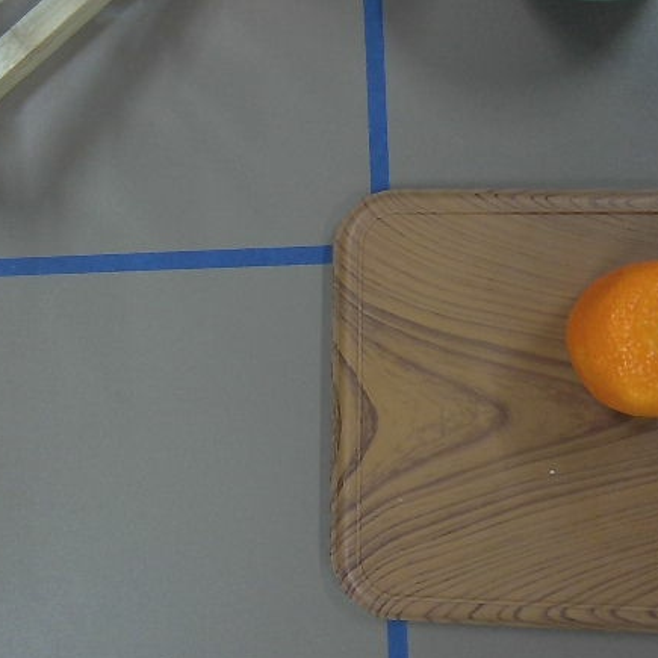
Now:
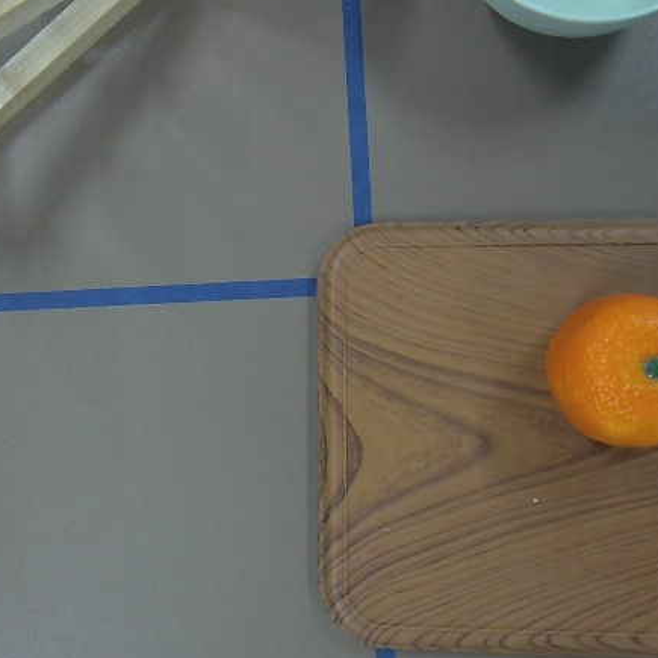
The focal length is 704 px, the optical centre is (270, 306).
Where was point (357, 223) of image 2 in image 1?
[374, 189]
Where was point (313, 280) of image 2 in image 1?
[329, 247]
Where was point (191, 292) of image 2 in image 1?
[204, 258]
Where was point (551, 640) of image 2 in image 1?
[566, 613]
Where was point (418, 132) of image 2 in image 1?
[437, 97]
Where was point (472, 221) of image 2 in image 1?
[492, 189]
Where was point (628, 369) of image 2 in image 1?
[653, 336]
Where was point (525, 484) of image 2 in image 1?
[542, 456]
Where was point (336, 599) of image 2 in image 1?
[348, 570]
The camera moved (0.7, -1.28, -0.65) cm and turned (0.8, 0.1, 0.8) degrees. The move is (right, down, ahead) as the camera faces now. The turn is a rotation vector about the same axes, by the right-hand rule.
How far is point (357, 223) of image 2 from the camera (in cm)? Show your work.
Same point in image 1: (374, 189)
Lens distortion: small
Without the rotation = (374, 189) rotated by (-0.8, -0.1, -0.8) degrees = (371, 198)
Parallax in y = 198 - 223 = -25 px
Pixels from centre = 198 - 306 = -108 px
Depth = (focal length * move down - pixels from centre * move ahead) / parallax = (704 * (-1.28) - (-108) * (-0.65)) / (-25) = (-901.12 - 70.2) / (-25) = -971.32 / (-25) = 38.9 cm
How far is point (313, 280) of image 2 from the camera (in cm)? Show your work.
Same point in image 1: (329, 247)
Lens distortion: small
Without the rotation = (329, 247) rotated by (-0.8, -0.1, -0.8) degrees = (327, 256)
Parallax in y = 256 - 280 = -24 px
Pixels from centre = 256 - 306 = -50 px
Depth = (focal length * move down - pixels from centre * move ahead) / parallax = (704 * (-1.28) - (-50) * (-0.65)) / (-24) = (-901.12 - 32.5) / (-24) = -933.62 / (-24) = 38.9 cm
